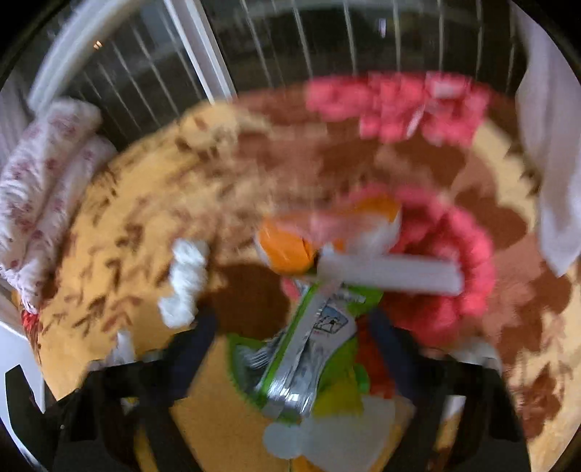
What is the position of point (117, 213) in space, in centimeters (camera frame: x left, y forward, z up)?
(33.2, 32.3, 7.3)

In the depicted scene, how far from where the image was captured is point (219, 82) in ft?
1.146

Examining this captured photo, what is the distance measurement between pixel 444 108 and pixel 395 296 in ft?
1.113

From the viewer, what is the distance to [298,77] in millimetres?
435

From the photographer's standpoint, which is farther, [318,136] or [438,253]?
[318,136]

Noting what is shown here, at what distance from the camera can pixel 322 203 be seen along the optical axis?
228 millimetres

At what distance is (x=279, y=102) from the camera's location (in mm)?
365

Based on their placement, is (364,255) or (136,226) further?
(136,226)

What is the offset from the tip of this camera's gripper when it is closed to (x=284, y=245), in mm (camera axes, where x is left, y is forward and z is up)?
(7, 24, 41)

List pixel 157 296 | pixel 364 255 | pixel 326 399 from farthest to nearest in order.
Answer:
pixel 157 296
pixel 364 255
pixel 326 399

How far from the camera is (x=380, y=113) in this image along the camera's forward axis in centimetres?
28.3

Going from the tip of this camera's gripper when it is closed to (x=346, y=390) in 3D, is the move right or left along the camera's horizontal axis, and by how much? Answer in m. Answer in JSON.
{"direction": "right", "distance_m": 0.026}

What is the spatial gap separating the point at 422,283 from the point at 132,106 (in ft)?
3.038

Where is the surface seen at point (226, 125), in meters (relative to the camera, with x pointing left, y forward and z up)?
(0.127, 0.364, 0.241)

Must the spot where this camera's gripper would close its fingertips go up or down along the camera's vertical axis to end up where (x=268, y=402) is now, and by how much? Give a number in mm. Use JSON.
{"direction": "down", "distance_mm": 32}

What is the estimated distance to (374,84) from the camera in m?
0.308

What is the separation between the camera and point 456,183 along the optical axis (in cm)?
20.4

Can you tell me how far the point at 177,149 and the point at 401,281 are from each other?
1.443ft

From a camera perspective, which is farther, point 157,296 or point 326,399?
point 157,296

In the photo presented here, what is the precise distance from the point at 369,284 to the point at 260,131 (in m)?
0.298

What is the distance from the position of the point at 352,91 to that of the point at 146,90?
2.092 feet

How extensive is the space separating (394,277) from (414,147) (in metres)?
0.196

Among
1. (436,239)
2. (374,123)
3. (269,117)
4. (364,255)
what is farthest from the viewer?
(269,117)

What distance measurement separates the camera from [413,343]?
74 millimetres

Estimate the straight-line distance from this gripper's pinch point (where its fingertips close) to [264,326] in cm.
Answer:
6.7

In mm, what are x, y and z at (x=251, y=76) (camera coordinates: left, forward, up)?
(106, 440, 455)

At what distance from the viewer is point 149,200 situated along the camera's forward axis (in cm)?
30.7
